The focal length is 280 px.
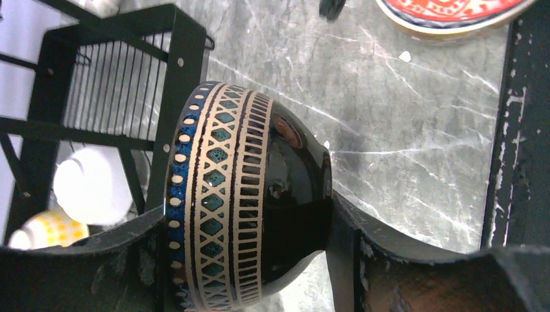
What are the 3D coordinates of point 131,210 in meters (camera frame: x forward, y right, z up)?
(0.366, -0.188, -0.070)

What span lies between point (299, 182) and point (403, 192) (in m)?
0.169

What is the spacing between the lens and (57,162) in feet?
1.488

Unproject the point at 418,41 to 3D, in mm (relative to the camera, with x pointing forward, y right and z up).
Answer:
(249, 129, 104)

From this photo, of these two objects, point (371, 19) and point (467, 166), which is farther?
point (371, 19)

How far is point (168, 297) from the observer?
0.096 meters

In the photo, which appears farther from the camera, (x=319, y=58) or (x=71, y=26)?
(x=71, y=26)

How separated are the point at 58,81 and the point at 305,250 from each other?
1.723 feet

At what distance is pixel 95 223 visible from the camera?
1.155 feet

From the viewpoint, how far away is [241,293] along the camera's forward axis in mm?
105

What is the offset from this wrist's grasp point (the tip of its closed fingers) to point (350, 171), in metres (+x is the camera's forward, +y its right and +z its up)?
(0.115, 0.078, 0.004)

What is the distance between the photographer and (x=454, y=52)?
9.25 inches

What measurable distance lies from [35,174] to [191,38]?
341 mm

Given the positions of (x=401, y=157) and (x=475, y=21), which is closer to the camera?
(x=475, y=21)

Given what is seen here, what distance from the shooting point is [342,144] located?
27.1cm

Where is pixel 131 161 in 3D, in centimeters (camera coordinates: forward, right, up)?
(27.5, -14.0, -0.4)

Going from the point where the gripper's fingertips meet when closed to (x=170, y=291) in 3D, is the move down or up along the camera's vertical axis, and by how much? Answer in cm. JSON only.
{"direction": "down", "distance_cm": 3.0}

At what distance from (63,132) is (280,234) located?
0.675ft

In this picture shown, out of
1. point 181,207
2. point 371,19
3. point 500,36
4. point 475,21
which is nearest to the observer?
point 181,207

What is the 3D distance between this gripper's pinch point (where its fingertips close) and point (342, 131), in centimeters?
14.9

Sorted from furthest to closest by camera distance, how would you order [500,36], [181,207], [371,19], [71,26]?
[71,26] → [371,19] → [500,36] → [181,207]

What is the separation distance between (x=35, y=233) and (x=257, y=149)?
42.1 centimetres

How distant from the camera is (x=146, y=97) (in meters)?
0.406

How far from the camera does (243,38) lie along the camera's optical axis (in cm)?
33.7

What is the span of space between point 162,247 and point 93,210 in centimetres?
30.7

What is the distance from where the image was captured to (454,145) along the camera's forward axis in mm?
228

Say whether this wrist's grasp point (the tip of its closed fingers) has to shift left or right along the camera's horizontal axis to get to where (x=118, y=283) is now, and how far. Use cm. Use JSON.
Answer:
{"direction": "left", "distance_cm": 3.1}
